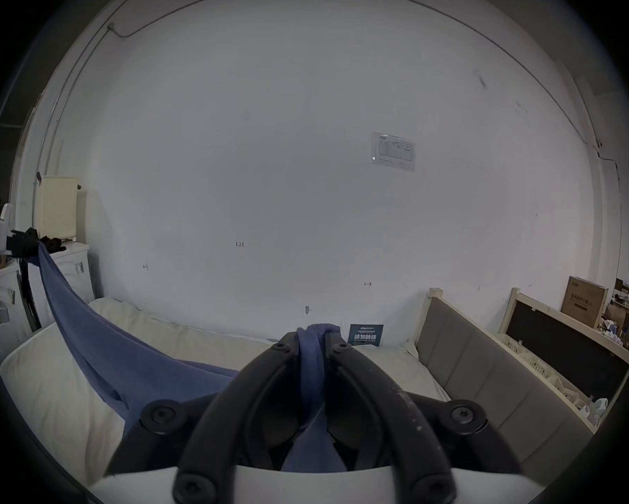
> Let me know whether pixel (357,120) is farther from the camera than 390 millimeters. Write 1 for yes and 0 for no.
1
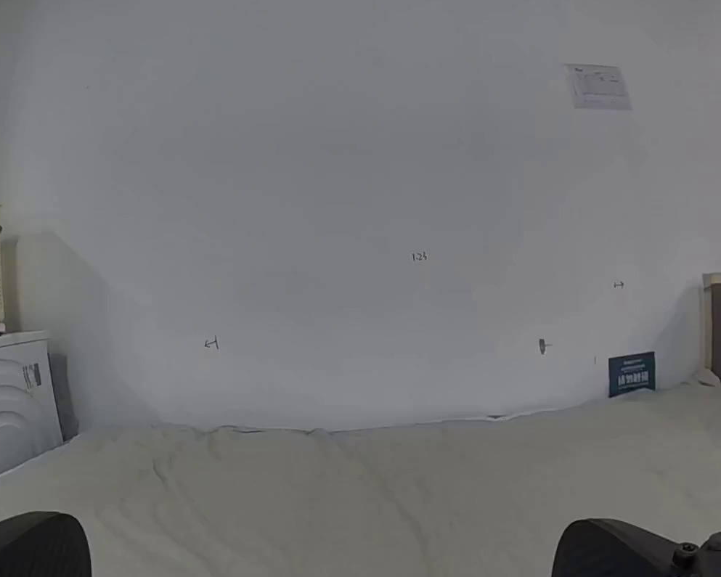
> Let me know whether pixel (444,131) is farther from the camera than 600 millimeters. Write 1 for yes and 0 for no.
1
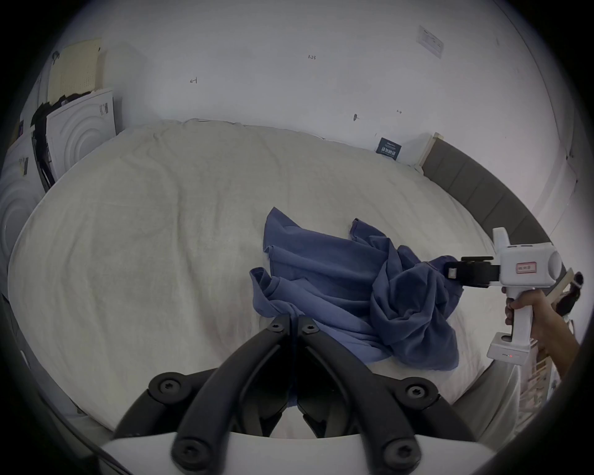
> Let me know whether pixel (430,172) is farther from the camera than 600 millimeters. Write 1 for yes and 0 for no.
1
